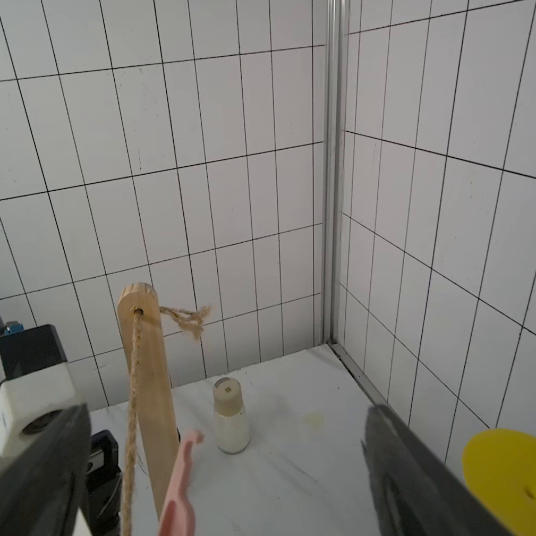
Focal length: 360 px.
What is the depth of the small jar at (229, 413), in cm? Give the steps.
Physical size ≈ 12.7 cm
Edges: (224, 378), (235, 453)
Apparent size = √((235 − 224)² + (453 − 378)²) = 76 px
Depth = focal length × physical size ÷ apparent size = 360 × 12.7 ÷ 76 = 60.2 cm
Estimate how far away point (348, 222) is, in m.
0.742
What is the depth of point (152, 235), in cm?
68.6
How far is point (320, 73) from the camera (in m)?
0.679
